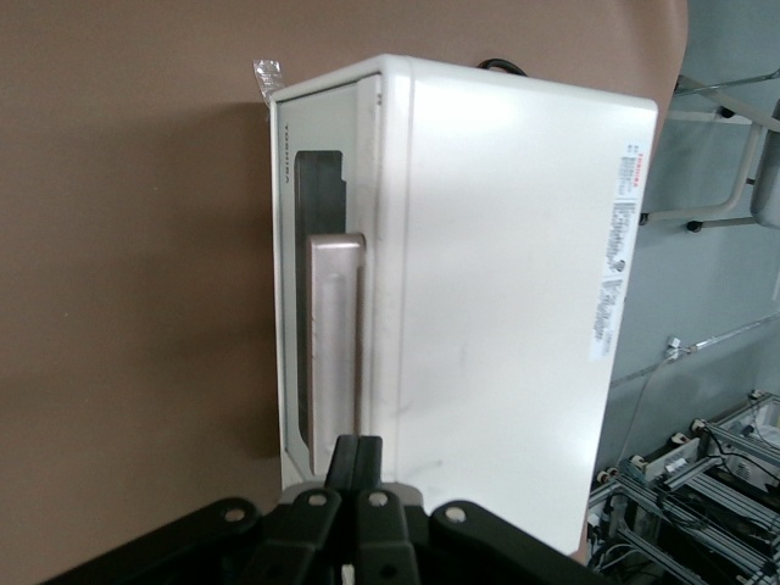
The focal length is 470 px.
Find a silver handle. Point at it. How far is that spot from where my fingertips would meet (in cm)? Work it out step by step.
Where the fingertips would meet: pixel (366, 454), depth: about 15.5 cm
Silver handle: pixel (336, 256), depth: about 22.8 cm
Forward = object depth - fingertip depth = 22.8 - 15.5 = 7.3 cm
Right of the fingertips: about -1.9 cm
Down from the fingertips: about -7.1 cm
Total distance = sqrt(forward^2 + right^2 + down^2) = sqrt(7.3^2 + (-1.9)^2 + (-7.1)^2) = 10.4 cm
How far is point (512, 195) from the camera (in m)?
0.254
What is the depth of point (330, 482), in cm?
11.8
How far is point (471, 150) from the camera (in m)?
0.233
